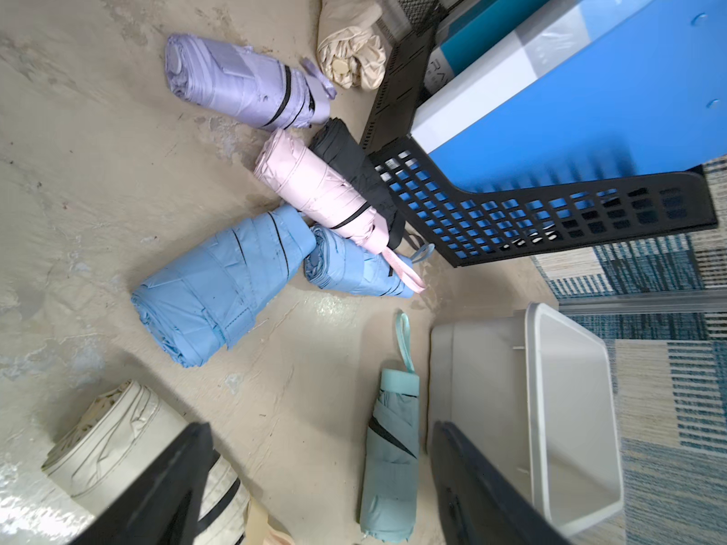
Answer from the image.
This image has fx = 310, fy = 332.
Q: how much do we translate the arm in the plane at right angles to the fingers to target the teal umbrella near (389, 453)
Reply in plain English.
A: To line the gripper up with the teal umbrella, it should move 7.1 cm right and 23.0 cm down.
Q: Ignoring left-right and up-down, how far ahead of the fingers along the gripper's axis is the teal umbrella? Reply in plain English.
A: The forward offset of the teal umbrella from the gripper's fingertips along the gripper's pointing direction is 14.5 cm.
